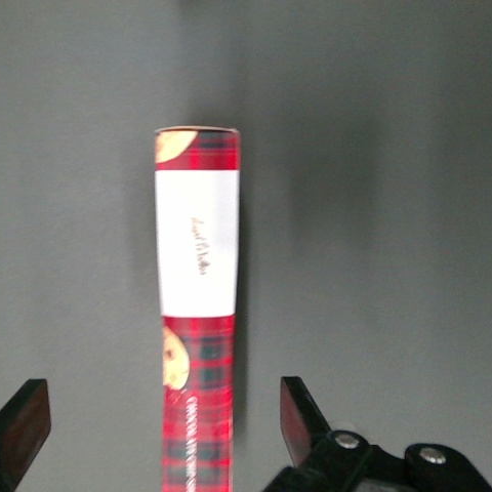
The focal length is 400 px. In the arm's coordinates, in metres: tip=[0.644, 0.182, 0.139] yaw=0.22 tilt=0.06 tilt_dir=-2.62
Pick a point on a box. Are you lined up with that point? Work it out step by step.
Box: pixel (198, 308)
Spot straight below the gripper: (171, 338)
Offset right in the image ≈ 0.014 m
Offset up in the image ≈ 0.017 m
Image right, in the arm's axes = (cos(yaw), sin(yaw)) = (cos(0.22), sin(0.22)) = (0.976, 0.218)
Image up, in the arm's axes = (-sin(yaw), cos(yaw)) = (-0.218, 0.976)
Move = offset right · image right + offset up · image up = 0.014 · (0.976, 0.218) + 0.017 · (-0.218, 0.976) = (0.010, 0.020) m
Target = tip + move = (0.644, 0.182) + (0.010, 0.020) = (0.654, 0.202) m
Length of the move = √(0.010² + 0.020²) = 0.022 m
Lined up (within 0.02 m)? 0.022 ≥ 0.02, so no
